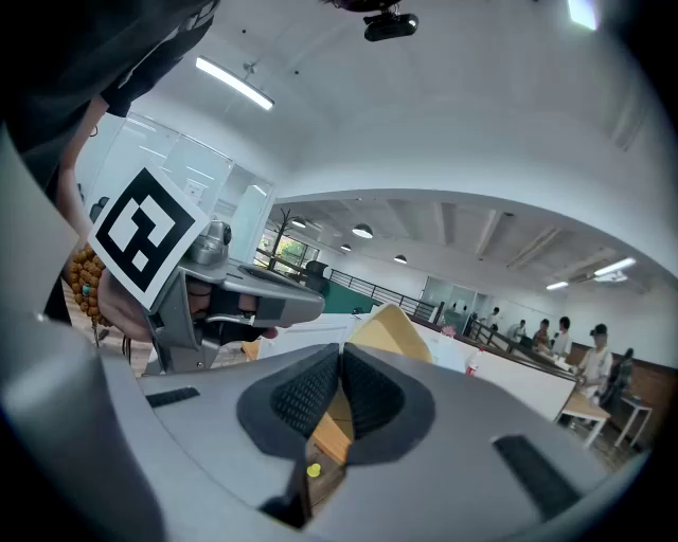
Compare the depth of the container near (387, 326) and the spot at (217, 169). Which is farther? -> The spot at (217, 169)
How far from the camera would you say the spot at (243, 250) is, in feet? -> Approx. 10.2 ft
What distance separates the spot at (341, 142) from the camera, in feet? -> Approx. 7.3 ft
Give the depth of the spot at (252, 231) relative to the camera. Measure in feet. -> Approx. 10.0 ft
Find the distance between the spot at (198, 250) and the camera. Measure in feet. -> Approx. 0.3 ft
